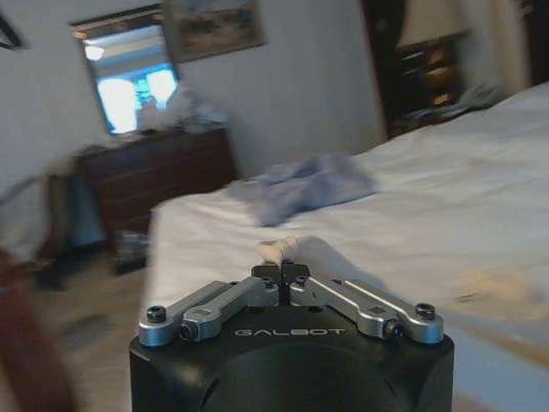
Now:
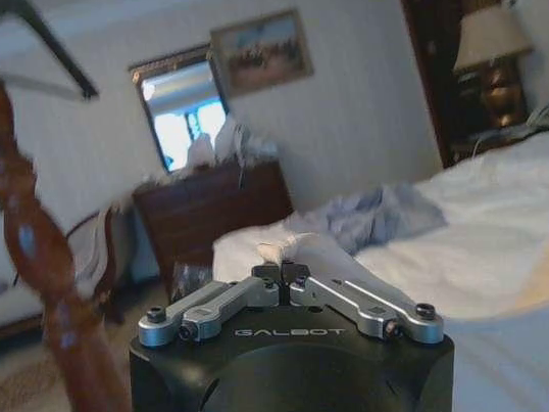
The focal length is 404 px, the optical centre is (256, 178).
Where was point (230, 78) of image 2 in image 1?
[180, 42]
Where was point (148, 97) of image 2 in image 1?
[93, 58]
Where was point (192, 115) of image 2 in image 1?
[141, 79]
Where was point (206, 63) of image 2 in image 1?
[156, 26]
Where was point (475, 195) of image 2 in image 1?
[405, 167]
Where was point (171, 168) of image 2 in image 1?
[117, 131]
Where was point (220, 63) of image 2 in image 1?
[171, 27]
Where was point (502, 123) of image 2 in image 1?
[438, 101]
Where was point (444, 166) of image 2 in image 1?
[386, 141]
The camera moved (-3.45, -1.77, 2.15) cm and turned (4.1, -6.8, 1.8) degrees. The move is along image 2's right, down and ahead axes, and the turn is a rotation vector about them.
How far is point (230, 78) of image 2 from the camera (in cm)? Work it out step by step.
In image 1: (180, 42)
Lens distortion: small
With the camera's turn undone = (180, 42) rotated by (-4.1, 6.8, -1.8) degrees = (226, 77)
Disparity in x = 226 − 230 = -4 px, too small to triangulate
Depth by eye ≈ 357.0 cm
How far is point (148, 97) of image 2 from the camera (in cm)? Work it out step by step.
In image 1: (93, 58)
Lens distortion: small
With the camera's turn undone = (93, 58) rotated by (-4.1, 6.8, -1.8) degrees = (146, 97)
Disparity in x = 146 − 148 = -2 px, too small to triangulate
Depth by eye ≈ 346.9 cm
